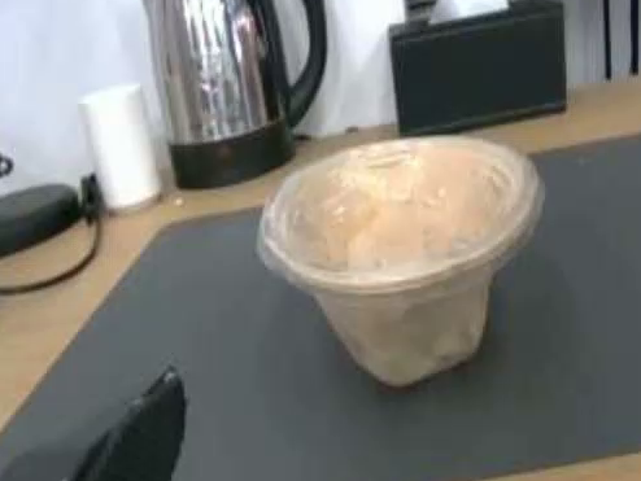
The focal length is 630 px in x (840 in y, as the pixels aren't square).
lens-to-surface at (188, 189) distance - 77 centimeters
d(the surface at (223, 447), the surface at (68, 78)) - 70 centimeters
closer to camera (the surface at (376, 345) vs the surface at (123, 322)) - the surface at (376, 345)
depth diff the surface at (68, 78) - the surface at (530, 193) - 59 centimeters
